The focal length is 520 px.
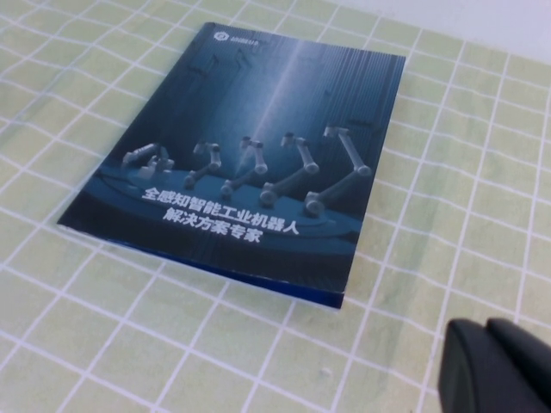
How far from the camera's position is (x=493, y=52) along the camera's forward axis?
572 millimetres

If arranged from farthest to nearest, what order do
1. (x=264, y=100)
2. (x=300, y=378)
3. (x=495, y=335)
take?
(x=264, y=100), (x=300, y=378), (x=495, y=335)

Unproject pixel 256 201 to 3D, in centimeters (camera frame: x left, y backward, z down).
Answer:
(1.4, -41.1, -1.3)

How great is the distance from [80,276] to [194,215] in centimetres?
9.1

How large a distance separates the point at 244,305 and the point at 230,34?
1.047ft

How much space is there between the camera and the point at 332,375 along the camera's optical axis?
0.334 m

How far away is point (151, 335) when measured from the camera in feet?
1.120

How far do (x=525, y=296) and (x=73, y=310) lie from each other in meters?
0.317

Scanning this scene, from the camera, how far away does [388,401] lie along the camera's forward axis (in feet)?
1.071

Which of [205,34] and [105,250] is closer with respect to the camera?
[105,250]

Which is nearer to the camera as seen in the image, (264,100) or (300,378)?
(300,378)

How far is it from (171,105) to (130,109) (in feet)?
0.126

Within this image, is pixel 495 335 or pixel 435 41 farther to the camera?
pixel 435 41

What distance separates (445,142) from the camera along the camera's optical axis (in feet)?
1.566

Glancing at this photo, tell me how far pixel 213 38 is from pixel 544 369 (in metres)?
0.514

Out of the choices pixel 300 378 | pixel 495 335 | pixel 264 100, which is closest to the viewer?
pixel 495 335

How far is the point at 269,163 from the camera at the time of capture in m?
0.438

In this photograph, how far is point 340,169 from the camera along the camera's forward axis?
0.441 m

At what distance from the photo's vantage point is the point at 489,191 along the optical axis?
0.444 m

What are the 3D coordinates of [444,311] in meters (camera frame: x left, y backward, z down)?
(-0.120, -0.369, 0.066)

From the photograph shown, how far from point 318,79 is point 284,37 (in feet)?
0.242

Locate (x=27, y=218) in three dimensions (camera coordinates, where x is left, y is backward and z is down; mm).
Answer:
(184, -393, 1)

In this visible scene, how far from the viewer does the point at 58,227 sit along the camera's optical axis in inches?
15.33
